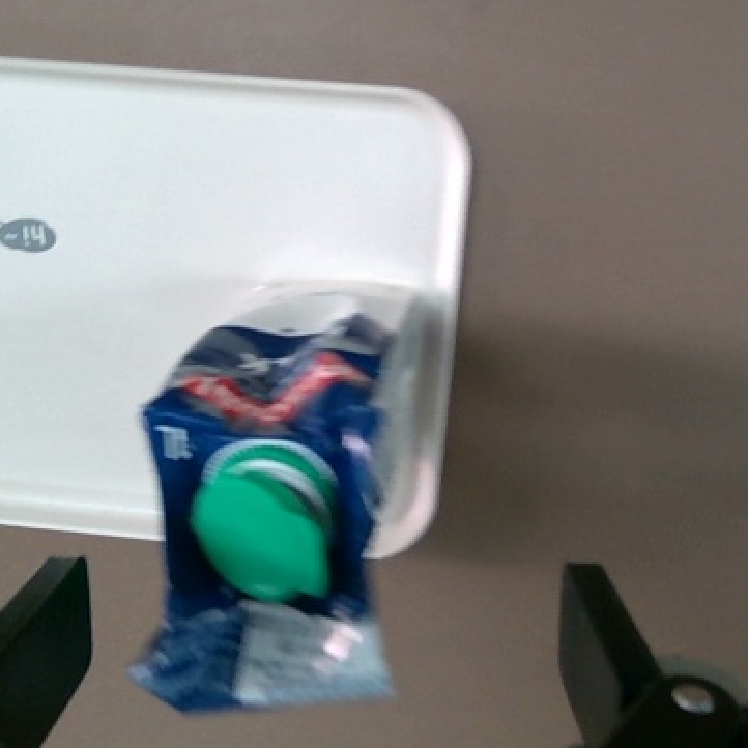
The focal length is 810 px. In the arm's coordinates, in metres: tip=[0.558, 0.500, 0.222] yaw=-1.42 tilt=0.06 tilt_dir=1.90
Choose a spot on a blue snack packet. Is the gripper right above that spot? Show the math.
Blue snack packet: at (260, 514)
Spot straight below the gripper: (352, 498)
Error right in the picture: about -0.022 m
Error up in the picture: about -0.001 m
Picture right, in the arm's axes = (cos(yaw), sin(yaw)) = (cos(-1.42), sin(-1.42)) = (0.150, -0.989)
Picture up, in the arm's axes = (-sin(yaw), cos(yaw)) = (0.989, 0.150)
Move = error right * picture right + error up * picture up = -0.022 * (0.150, -0.989) + (-0.001) * (0.989, 0.150) = (-0.004, 0.022) m
Target = tip + move = (0.558, 0.500) + (-0.004, 0.022) = (0.554, 0.522) m
Length of the move = sqrt((-0.004)^2 + 0.022^2) = 0.022 m
Lined up (within 0.02 m)? 0.022 >= 0.02, so no
